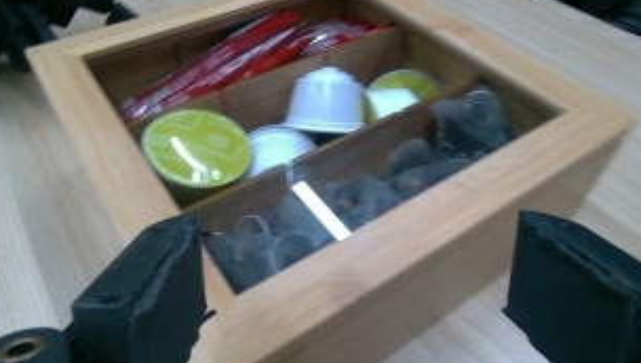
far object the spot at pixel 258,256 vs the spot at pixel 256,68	The spot at pixel 256,68
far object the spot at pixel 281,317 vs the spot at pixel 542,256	The spot at pixel 281,317
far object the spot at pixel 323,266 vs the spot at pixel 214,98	The spot at pixel 214,98
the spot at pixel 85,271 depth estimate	10.2 in
